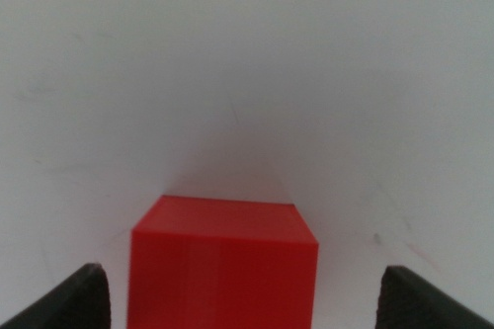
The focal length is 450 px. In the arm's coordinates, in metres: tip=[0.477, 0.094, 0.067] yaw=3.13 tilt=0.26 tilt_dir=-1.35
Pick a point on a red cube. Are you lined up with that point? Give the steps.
Red cube: at (221, 277)
Going straight down, the gripper lands at: (244, 296)
Offset right in the image: about -0.006 m
Offset up in the image: about 0.006 m
Image right, in the arm's axes = (cos(yaw), sin(yaw)) = (cos(3.13), sin(3.13)) = (-1.000, 0.012)
Image up, in the arm's axes = (-sin(yaw), cos(yaw)) = (-0.012, -1.000)
Move = offset right * image right + offset up * image up = -0.006 * (-1.000, 0.012) + 0.006 * (-0.012, -1.000) = (0.006, -0.006) m
Target = tip + move = (0.477, 0.094) + (0.006, -0.006) = (0.483, 0.088) m
Distance to move = sqrt(0.006^2 + (-0.006)^2) = 0.008 m
Lined up (within 0.02 m)? 0.008 < 0.02, so yes
